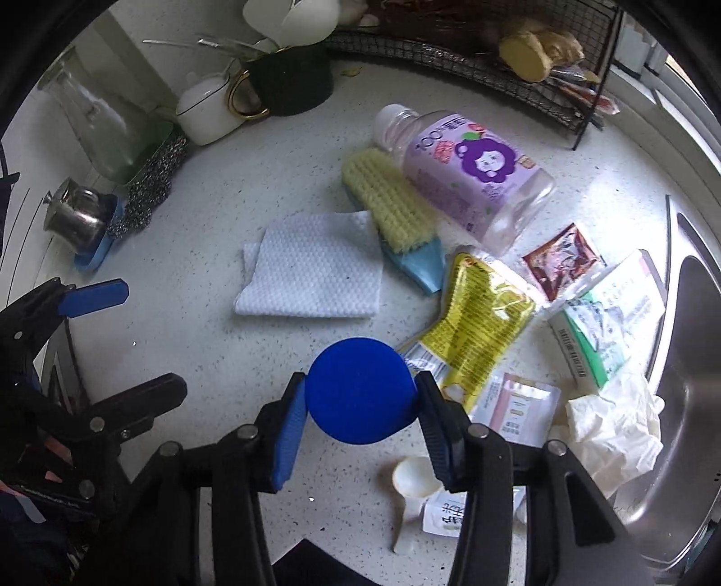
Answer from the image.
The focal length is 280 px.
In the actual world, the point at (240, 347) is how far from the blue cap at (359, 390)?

12.9 cm.

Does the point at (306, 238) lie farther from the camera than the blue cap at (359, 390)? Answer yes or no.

Yes.

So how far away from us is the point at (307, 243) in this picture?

20.2 cm.

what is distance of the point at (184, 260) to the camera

22.4 cm.

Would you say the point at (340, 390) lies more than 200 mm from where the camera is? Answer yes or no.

No.

